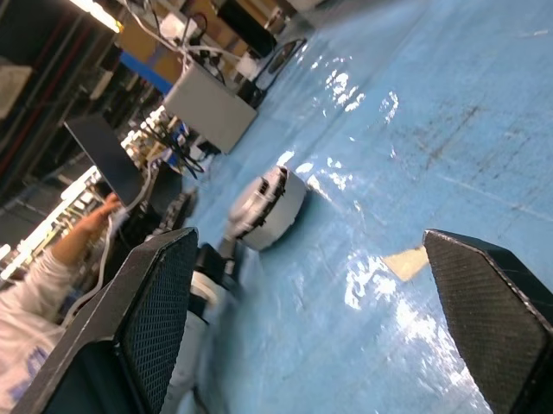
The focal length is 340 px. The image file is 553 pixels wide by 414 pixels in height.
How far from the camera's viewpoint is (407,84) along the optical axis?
31.3cm

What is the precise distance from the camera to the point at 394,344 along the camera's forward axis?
17.7 centimetres

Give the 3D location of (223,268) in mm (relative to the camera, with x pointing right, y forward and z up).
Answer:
(-48, 345, -60)

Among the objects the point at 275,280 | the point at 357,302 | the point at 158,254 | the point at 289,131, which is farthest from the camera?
the point at 289,131

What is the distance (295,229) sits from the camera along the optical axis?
323 millimetres

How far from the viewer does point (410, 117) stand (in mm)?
280

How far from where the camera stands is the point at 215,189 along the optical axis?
2.187ft

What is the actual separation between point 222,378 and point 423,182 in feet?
0.726

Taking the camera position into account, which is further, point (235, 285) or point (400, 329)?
point (235, 285)

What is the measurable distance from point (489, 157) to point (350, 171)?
123mm

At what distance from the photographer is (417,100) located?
286mm

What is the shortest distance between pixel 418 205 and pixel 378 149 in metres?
0.084

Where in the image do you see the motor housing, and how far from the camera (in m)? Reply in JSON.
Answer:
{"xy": [269, 209], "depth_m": 0.313}

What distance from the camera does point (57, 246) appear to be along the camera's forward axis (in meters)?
0.946

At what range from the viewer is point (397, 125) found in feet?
0.944

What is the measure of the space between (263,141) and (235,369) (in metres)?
0.391

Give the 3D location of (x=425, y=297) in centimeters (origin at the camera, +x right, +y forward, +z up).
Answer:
(8.2, 17.8, -4.7)
